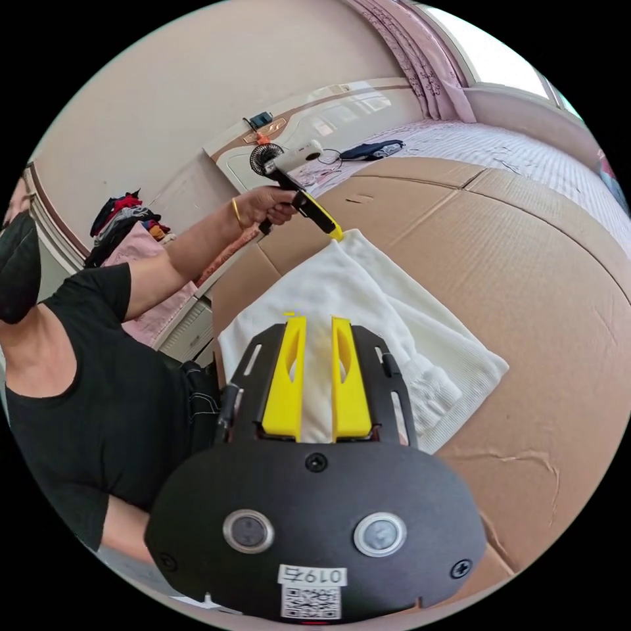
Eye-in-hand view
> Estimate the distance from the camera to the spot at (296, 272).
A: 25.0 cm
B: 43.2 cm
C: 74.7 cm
B
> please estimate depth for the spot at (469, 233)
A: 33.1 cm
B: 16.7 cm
A
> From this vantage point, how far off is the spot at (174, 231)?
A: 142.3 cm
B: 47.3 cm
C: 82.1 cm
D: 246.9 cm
A
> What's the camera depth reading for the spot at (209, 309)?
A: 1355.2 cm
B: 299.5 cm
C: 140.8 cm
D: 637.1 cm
C
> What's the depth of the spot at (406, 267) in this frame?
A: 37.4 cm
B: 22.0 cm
A
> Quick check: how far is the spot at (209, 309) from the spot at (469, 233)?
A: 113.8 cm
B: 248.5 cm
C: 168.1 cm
C
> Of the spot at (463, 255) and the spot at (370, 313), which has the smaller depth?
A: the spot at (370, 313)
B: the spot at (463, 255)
A
